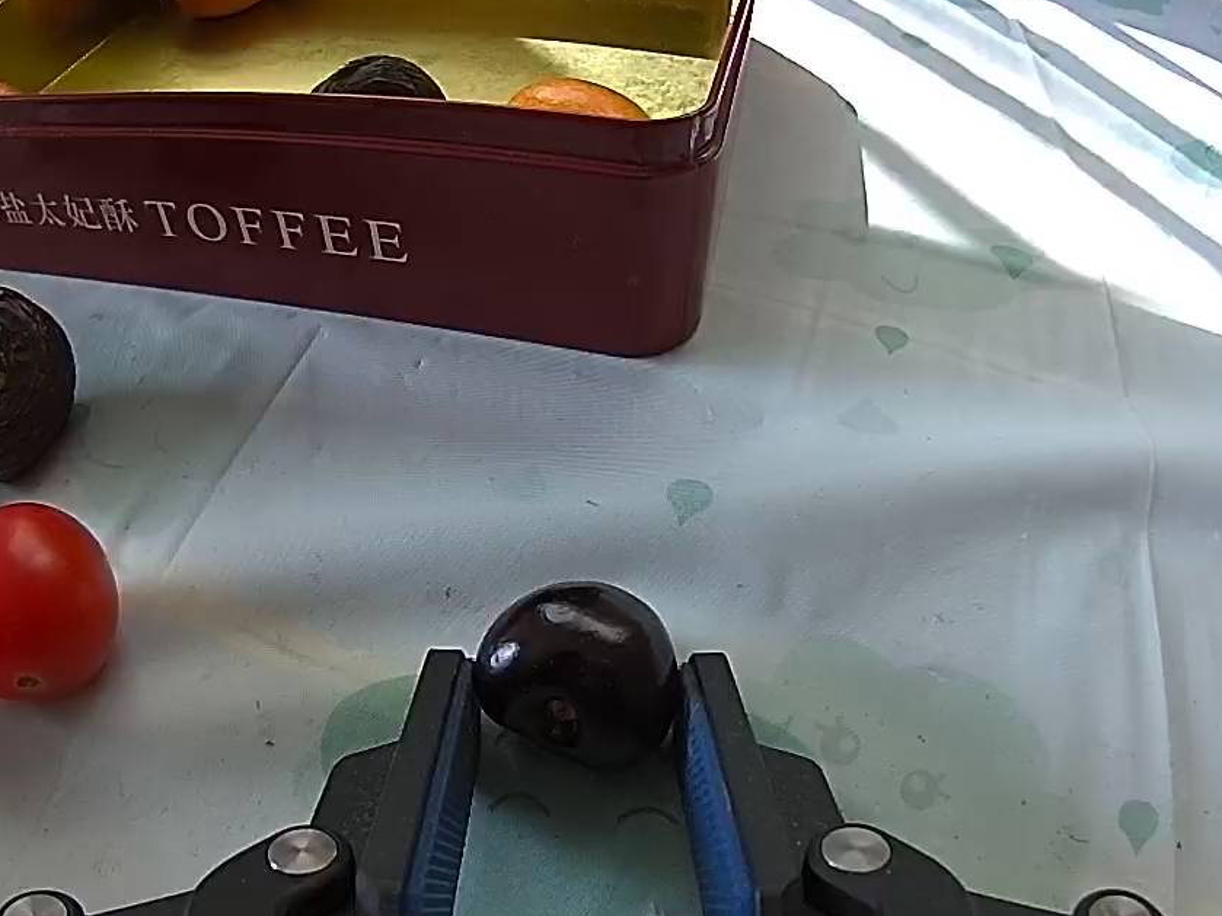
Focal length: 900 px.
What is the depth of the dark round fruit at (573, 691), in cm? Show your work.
Physical size ≈ 2.3 cm
Endpoints: (549, 747), (618, 588)
Size in the image = sqrt((618 - 549)^2 + (747 - 588)^2) = 173 px
Distance = focal length * physical size / size in the image = 900 * 2.3 / 173 = 12.0 cm
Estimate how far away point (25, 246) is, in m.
0.19
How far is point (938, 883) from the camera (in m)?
0.07
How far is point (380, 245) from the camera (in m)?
0.17
